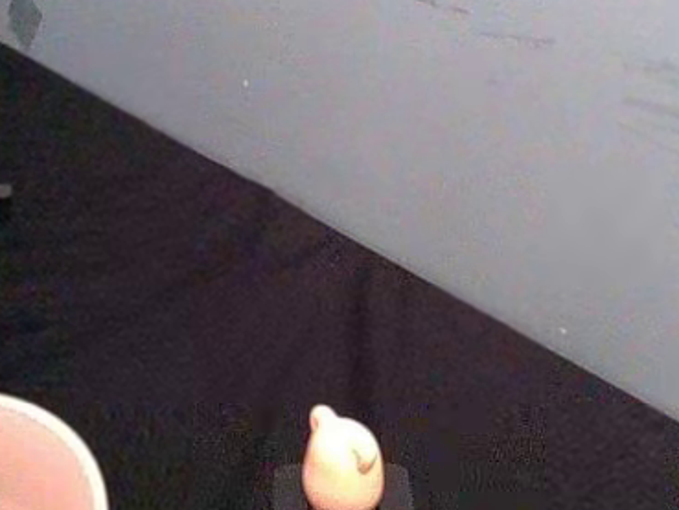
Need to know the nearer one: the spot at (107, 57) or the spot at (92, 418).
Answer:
The spot at (92, 418).
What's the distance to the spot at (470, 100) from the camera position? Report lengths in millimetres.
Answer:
434 millimetres.
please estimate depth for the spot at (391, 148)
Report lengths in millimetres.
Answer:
486 millimetres.
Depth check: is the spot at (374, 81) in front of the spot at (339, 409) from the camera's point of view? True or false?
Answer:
False.
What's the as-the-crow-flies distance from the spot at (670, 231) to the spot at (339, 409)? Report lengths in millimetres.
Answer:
197 millimetres.
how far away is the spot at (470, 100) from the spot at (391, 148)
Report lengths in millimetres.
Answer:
71 millimetres.
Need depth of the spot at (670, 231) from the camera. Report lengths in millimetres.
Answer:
385 millimetres.
